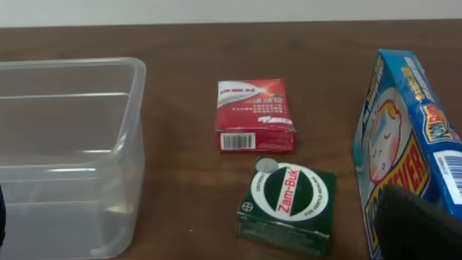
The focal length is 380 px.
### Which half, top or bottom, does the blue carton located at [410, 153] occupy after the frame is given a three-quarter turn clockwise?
Top.

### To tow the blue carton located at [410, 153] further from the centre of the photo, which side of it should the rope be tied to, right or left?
Right.

